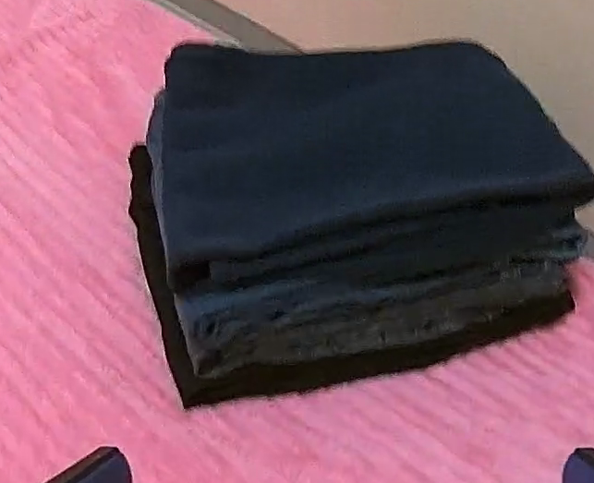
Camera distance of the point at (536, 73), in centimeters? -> The point at (536, 73) lies at roughly 62.1 cm from the camera.
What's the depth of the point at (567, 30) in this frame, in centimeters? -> The point at (567, 30) sits 57.7 cm from the camera.
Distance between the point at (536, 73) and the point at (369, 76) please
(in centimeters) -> The Euclidean distance from the point at (536, 73) to the point at (369, 76) measures 18.2 cm.
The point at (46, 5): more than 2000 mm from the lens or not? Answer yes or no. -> no
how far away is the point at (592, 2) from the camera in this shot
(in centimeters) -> The range from the camera to the point at (592, 2) is 54.6 cm.
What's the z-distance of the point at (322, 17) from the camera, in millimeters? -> The point at (322, 17) is at a depth of 791 mm.
